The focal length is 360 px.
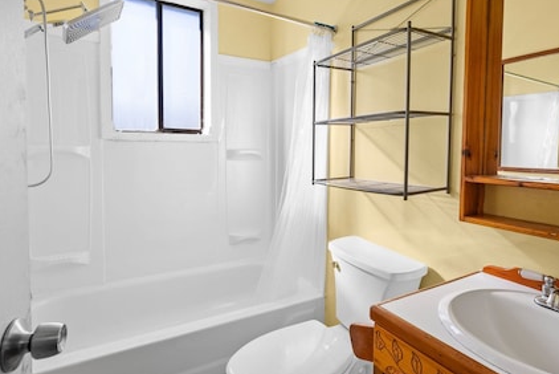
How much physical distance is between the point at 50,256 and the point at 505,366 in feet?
7.67

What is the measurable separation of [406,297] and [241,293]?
1.85m

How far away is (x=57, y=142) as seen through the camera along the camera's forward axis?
216cm

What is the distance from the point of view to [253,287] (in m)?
2.75

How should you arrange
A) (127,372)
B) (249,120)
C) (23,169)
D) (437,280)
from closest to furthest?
(23,169)
(437,280)
(127,372)
(249,120)

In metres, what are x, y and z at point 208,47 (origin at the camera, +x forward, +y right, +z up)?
(2.51, -0.48, 0.98)

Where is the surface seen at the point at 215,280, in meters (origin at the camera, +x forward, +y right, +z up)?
(2.66, -0.44, -0.66)

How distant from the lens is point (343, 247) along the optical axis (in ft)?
5.38

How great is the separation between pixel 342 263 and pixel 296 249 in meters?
0.48

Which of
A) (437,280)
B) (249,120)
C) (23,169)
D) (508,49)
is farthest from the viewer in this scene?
(249,120)

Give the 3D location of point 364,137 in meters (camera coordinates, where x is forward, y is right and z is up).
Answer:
(1.81, 0.45, 0.26)

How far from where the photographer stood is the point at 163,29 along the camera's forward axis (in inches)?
100

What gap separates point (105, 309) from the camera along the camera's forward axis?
237 cm

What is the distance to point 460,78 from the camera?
1.26 meters

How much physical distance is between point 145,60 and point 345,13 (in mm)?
1437

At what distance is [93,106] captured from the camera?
87.8 inches

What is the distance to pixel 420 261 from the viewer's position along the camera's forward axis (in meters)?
1.47

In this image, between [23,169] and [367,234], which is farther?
[367,234]

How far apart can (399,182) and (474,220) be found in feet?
1.59

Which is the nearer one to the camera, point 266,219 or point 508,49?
point 508,49

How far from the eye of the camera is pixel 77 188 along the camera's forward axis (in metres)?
2.25

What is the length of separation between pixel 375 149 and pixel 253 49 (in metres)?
1.40

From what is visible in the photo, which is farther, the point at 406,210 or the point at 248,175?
the point at 248,175
